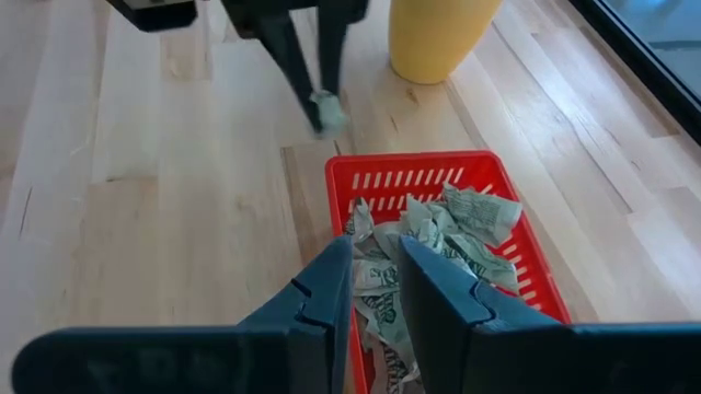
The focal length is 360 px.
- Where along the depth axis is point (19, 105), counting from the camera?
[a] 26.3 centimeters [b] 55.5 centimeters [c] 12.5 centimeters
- [a]
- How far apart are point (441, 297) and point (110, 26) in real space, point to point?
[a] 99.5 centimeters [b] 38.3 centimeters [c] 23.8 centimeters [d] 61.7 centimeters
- [b]
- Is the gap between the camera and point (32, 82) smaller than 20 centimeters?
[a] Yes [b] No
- [b]
